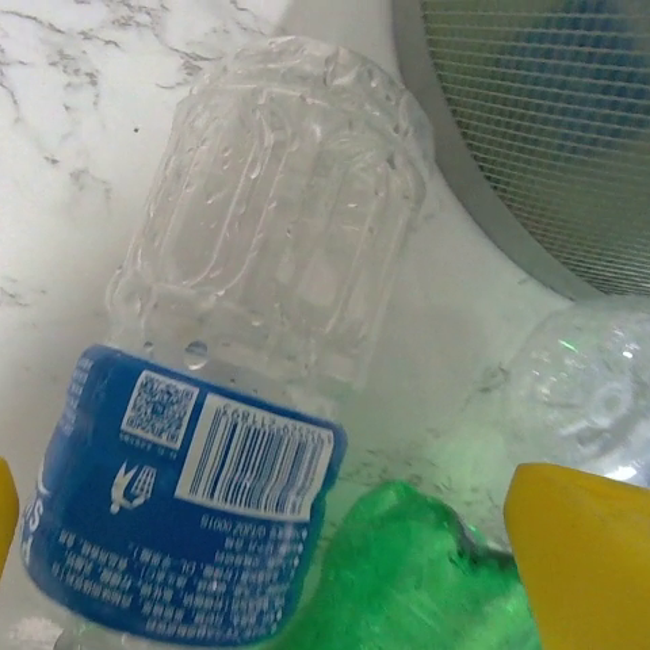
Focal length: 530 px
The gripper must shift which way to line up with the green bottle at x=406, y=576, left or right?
Right

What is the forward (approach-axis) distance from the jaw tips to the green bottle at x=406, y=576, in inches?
0.3in

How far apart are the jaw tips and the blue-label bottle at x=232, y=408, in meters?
0.015m

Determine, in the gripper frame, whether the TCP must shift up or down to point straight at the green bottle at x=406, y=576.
Down

